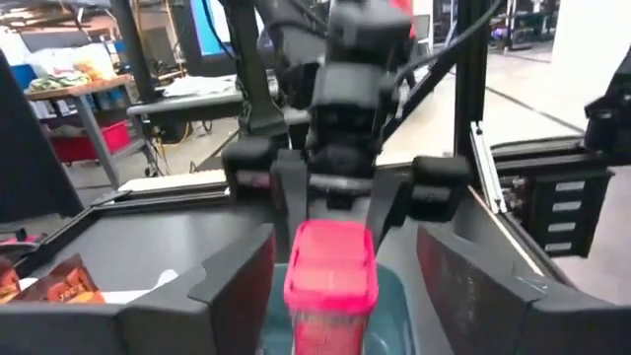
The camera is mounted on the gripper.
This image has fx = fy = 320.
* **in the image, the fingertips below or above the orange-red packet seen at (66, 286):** above
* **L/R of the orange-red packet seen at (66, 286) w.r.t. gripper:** left
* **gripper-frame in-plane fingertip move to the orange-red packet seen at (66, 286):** 23 centimetres left, 12 centimetres down
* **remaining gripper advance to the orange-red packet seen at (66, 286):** 13 centimetres
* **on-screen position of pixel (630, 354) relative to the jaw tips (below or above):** below
